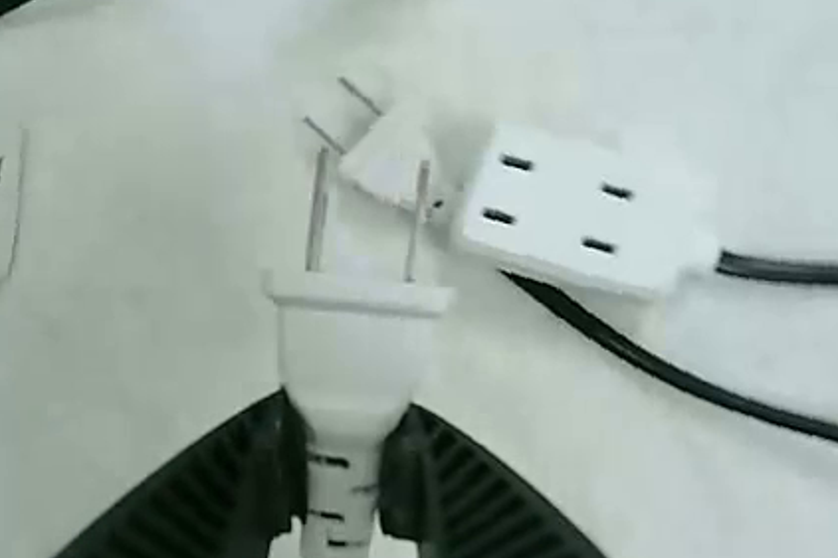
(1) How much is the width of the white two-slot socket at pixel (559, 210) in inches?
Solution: 1.2
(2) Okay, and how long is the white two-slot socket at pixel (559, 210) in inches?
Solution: 2.1
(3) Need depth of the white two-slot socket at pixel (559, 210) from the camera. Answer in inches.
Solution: 7.4
